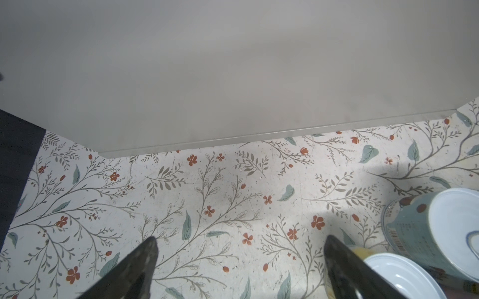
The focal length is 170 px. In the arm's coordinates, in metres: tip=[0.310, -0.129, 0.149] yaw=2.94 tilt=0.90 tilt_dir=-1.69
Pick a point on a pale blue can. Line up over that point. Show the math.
Pale blue can: pixel (427, 227)
Spot straight below the gripper: (248, 237)
Offset right in the picture: about 0.165 m
Offset up in the picture: about 0.009 m
Picture right, in the arm's axes = (cos(yaw), sin(yaw)) = (cos(2.94), sin(2.94)) = (-0.980, 0.200)
Picture up, in the arm's axes = (-sin(yaw), cos(yaw)) = (-0.200, -0.980)
Move = offset right * picture right + offset up * picture up = 0.165 * (-0.980, 0.200) + 0.009 * (-0.200, -0.980) = (-0.164, 0.024) m
Target = tip + move = (0.310, -0.129) + (-0.164, 0.024) = (0.146, -0.105) m
Distance to move = sqrt((-0.164)^2 + 0.024^2) = 0.166 m
Already lined up (within 0.02 m)? 0.166 >= 0.02, so no
